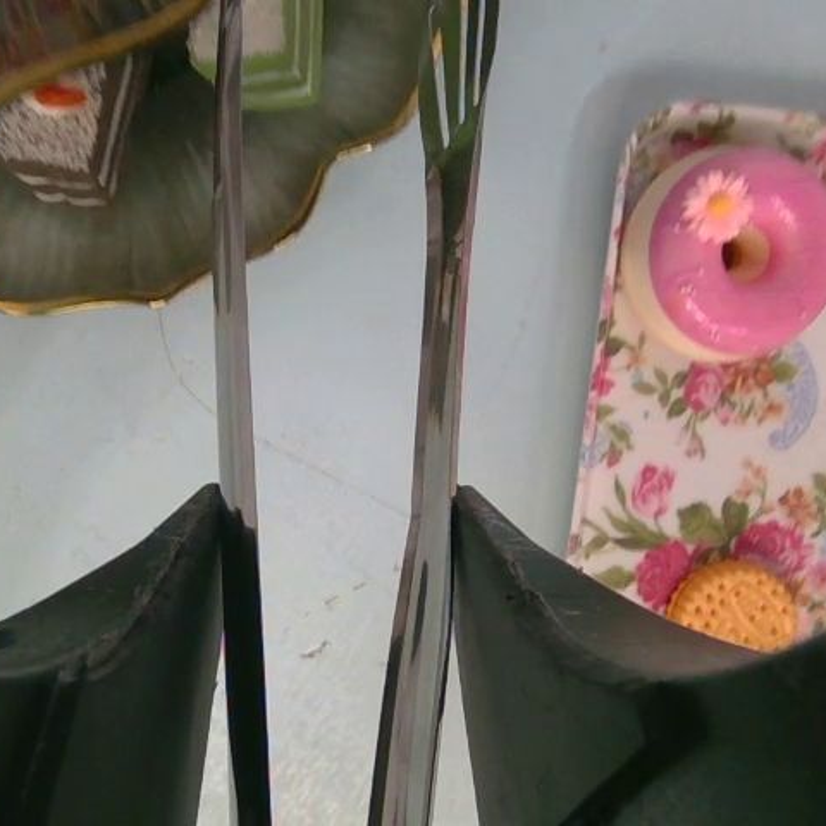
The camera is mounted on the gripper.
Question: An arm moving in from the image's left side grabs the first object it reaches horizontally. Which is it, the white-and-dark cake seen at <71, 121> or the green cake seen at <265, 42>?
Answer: the white-and-dark cake

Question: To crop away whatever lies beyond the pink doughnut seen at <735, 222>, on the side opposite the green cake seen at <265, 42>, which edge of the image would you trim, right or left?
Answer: right

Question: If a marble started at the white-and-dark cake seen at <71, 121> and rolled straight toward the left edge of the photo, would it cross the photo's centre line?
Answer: no

